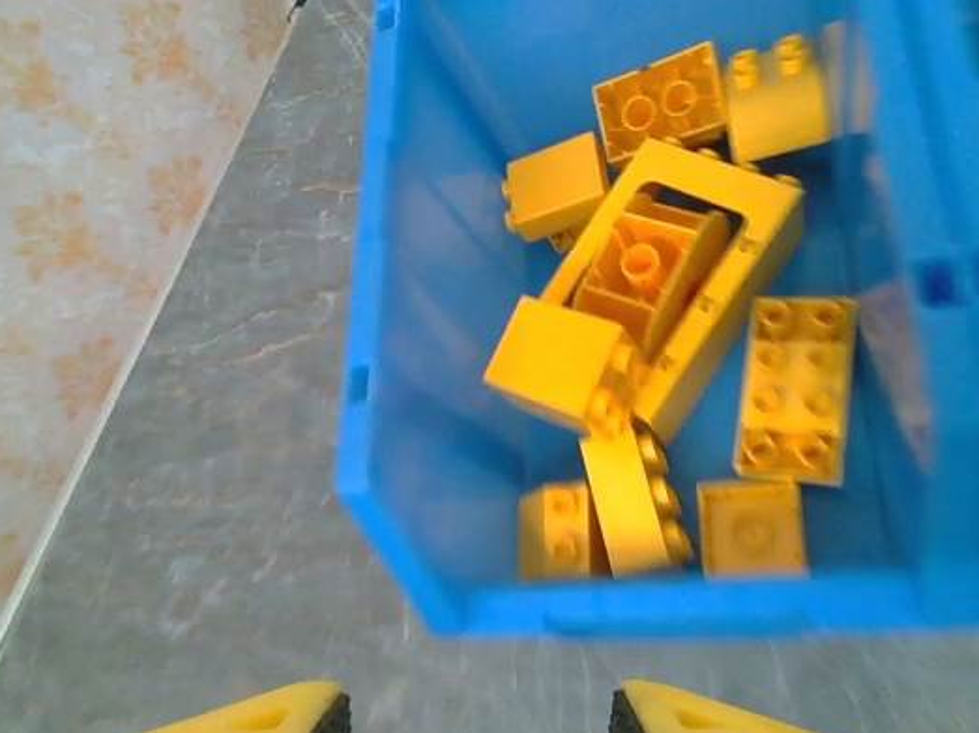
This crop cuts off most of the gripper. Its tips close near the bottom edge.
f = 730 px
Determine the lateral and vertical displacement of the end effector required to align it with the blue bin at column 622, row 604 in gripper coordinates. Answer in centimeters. Right: 4.2 cm and down: 6.5 cm.
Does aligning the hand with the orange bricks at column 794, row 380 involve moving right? Yes.
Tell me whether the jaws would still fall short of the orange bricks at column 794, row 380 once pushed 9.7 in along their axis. No.
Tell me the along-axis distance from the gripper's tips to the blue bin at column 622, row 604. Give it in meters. 0.103 m.
